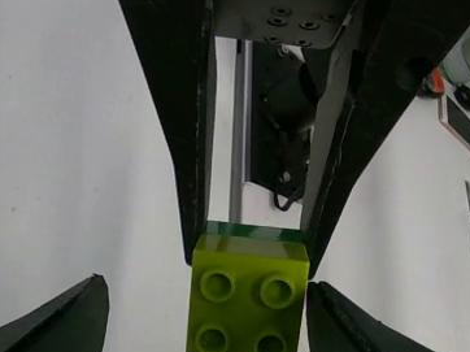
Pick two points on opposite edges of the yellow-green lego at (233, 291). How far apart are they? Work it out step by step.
Actual span ~ 3.0 cm
Edges: (190, 287), (303, 299)
Span in the image = sqrt((303 - 190)**2 + (299 - 287)**2) = 114 px
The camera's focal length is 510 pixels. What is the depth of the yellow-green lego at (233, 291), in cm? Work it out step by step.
Distance from the camera = focal length * actual span / span in the image = 510 * 3.0 / 114 = 13.4 cm
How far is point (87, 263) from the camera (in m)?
0.383
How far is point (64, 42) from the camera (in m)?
0.426
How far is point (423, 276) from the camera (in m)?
0.704
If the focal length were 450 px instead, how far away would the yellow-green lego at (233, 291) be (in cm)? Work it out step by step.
Distance from the camera = focal length * actual span / span in the image = 450 * 3.0 / 114 = 11.8 cm
